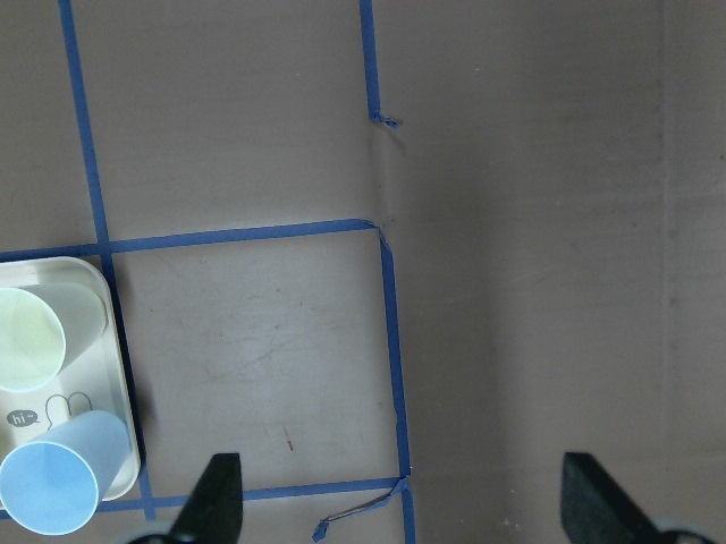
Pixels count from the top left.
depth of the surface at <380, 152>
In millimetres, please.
Roughly 432mm.
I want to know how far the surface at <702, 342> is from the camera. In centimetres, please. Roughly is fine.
About 46cm.
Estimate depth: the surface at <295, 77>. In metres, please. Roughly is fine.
The surface at <295, 77> sits about 0.42m away.
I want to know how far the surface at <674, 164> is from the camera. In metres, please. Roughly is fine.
Somewhere near 0.43m.
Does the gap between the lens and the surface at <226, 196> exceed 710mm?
no
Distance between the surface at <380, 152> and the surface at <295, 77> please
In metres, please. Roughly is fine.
That's roughly 0.09m.
